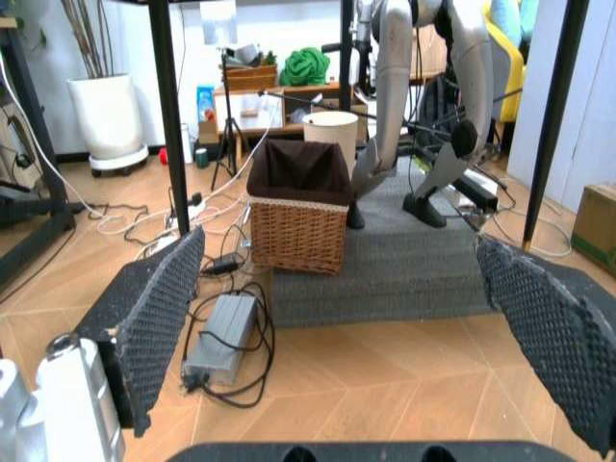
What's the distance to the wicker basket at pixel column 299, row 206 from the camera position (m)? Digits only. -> 0.945
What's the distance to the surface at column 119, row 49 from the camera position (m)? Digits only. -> 2.348
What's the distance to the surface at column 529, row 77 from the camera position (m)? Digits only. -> 1.755
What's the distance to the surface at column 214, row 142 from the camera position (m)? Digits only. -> 2.340
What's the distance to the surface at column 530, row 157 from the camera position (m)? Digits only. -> 1.785
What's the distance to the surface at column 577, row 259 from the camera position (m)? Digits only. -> 1.236
